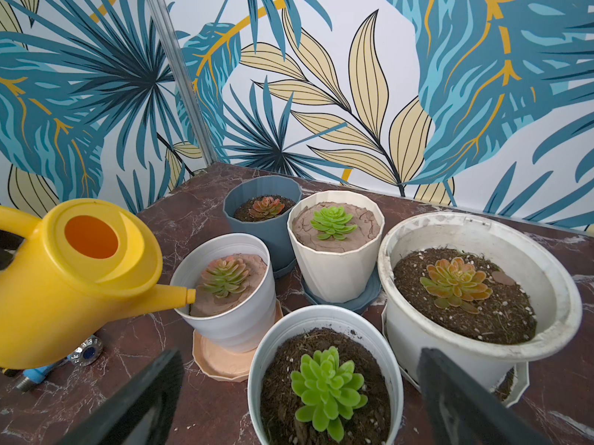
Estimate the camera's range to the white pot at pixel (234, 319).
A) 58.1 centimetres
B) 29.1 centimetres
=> B) 29.1 centimetres
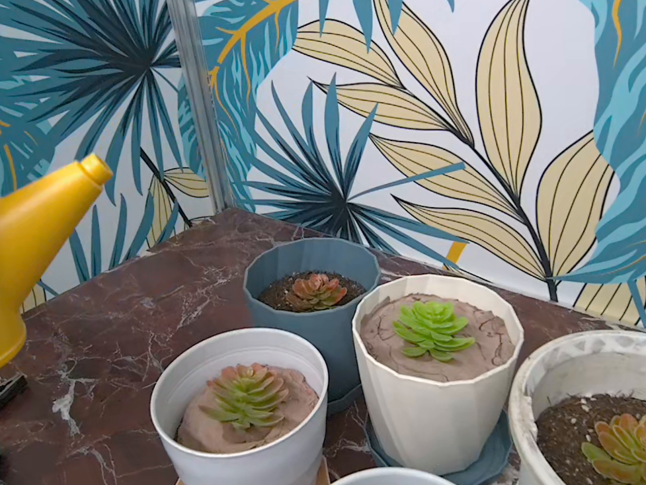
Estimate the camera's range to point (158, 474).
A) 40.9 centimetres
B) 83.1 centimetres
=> A) 40.9 centimetres
